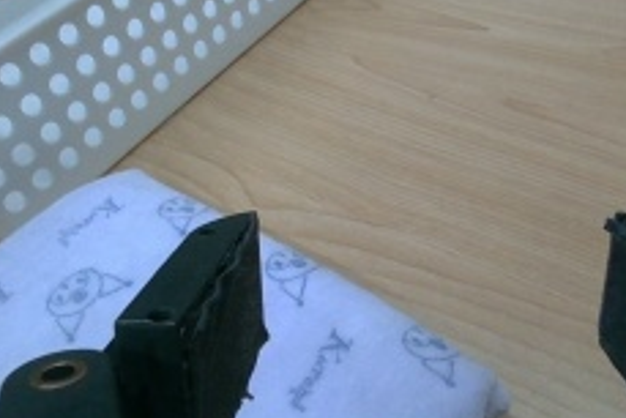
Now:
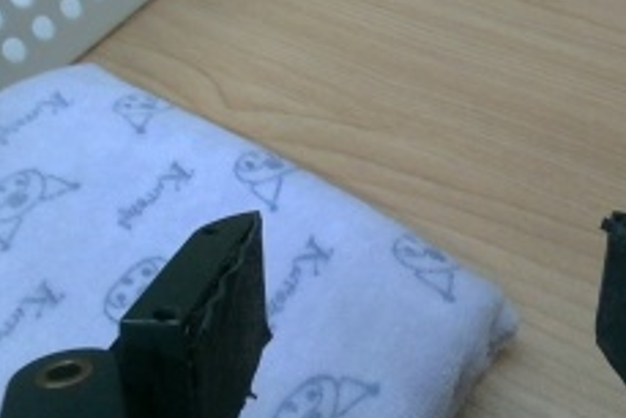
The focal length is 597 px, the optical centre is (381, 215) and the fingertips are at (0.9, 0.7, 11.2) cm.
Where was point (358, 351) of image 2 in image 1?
out of view
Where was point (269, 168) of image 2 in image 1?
[295, 266]
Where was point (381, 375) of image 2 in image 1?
out of view
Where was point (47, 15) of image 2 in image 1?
[97, 126]
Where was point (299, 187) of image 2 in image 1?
[321, 284]
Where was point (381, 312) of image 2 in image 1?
[394, 396]
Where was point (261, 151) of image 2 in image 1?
[287, 251]
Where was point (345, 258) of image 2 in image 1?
[363, 348]
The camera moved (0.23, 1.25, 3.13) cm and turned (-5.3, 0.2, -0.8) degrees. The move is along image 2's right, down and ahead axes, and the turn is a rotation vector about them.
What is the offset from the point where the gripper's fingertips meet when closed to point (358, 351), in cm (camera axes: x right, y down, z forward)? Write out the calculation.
Same point in image 1: out of view, so can't triangulate
Depth ≈ 13.5 cm
Right of the camera = (x - centre x) * depth / focal length = (358 - 381) * 13.5 / 597 = -0.5 cm
Down from the camera = (y - centre y) * depth / focal length = (351 - 215) * 13.5 / 597 = 3.1 cm
From the fingertips = (right, down, depth) - fingertips = (-0.5, 3.1, 13.5) - (0.9, 0.7, 11.2) = (-1.4, 2.4, 2.3) cm
Is that point where the fingertips would close? no
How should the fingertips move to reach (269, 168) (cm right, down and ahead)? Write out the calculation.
Same point in image 1: (295, 266)
Lens distortion: small
With the camera's turn undone = (295, 266) rotated by (5.3, -0.2, 0.8) degrees = (293, 209)
Disparity in y = 209 - 168 = 41 px
Pixels from centre = 209 - 215 = -6 px
Depth = (focal length * move down - pixels from centre * move ahead) / disparity = (597 * 1.25 - (-6) * 3.13) / 41 = (746.25 - (-18.78)) / 41 = 765.03 / 41 = 18.7 cm
Right of the camera = (x - centre x) * depth / focal length = (269 - 381) * 18.7 / 597 = -3.5 cm
Down from the camera = (y - centre y) * depth / focal length = (168 - 215) * 18.7 / 597 = -1.5 cm
From the fingertips = (right, down, depth) - fingertips = (-3.5, -1.5, 18.7) - (0.9, 0.7, 11.2) = (-4.4, -2.2, 7.5) cm
Is that point where the fingertips would close? no
